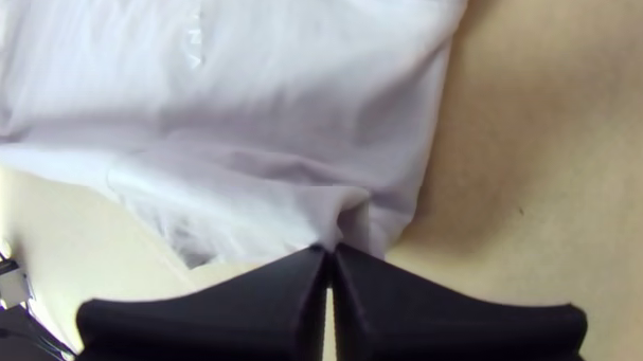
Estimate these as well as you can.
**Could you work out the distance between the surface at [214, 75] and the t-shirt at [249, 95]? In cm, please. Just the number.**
2.7

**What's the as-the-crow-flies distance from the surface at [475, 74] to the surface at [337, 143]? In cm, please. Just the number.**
7.5

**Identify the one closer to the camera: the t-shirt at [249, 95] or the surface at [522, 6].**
surface at [522, 6]

